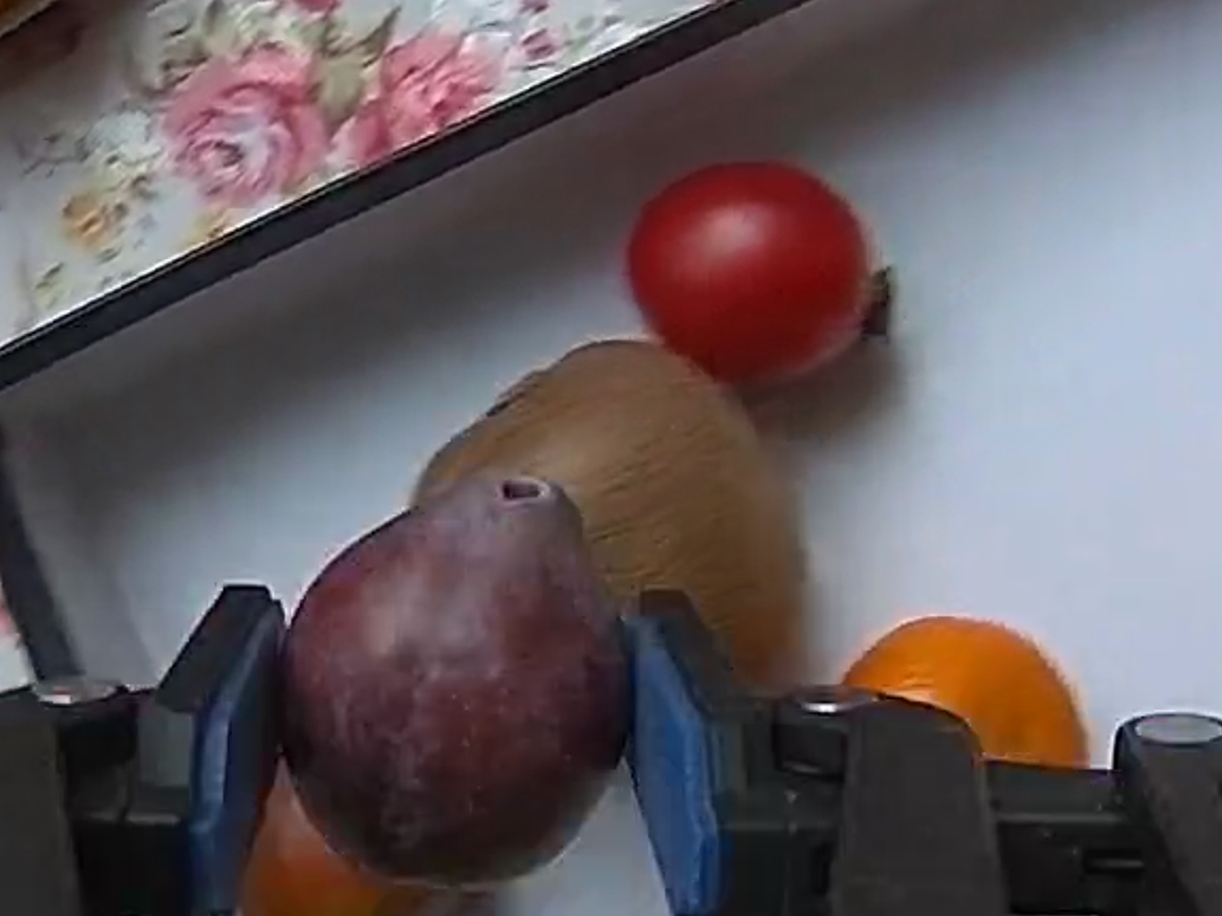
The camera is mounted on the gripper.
Sweeping your eyes right to left across the picture, which one do you see second, the red tomato at (749, 268) or the dark purple plum?
The dark purple plum
Suppose the red tomato at (749, 268) stays put and the dark purple plum gets nudged toward it. Seen from the camera, does the dark purple plum slide left or right?
Right
In the OpenGL convention, where the camera looks down the negative z axis, which object has the more negative z value, the dark purple plum or the red tomato at (749, 268)?
The red tomato
